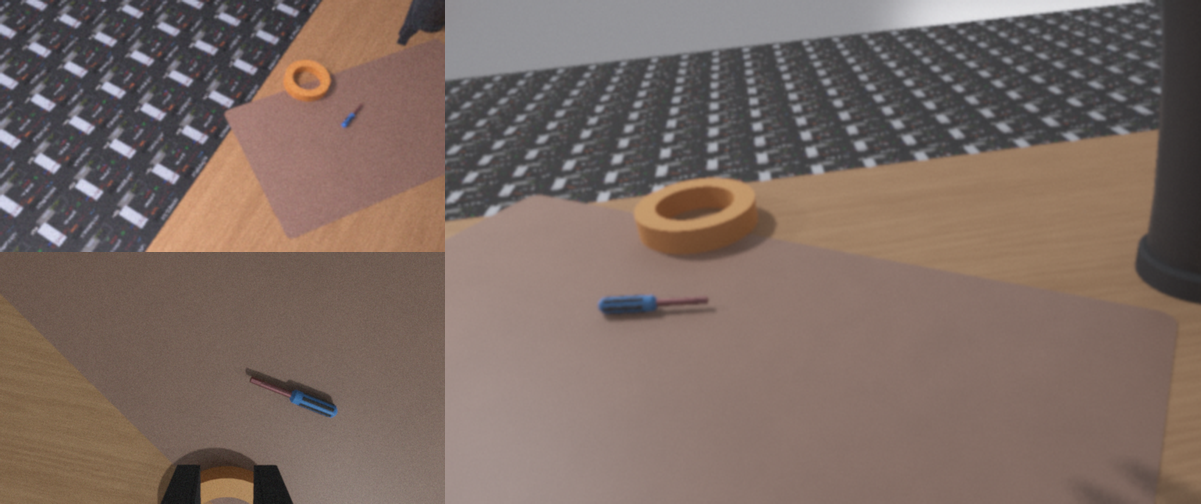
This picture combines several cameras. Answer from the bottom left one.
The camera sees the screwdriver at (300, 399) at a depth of 35.5 centimetres.
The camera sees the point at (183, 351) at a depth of 35.7 centimetres.
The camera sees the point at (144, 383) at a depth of 36.5 centimetres.
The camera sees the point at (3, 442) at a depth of 38.1 centimetres.
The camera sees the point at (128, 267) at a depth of 33.8 centimetres.
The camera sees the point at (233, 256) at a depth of 33.6 centimetres.
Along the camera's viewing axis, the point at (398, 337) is 35.3 centimetres out.
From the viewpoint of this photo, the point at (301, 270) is 33.8 centimetres away.
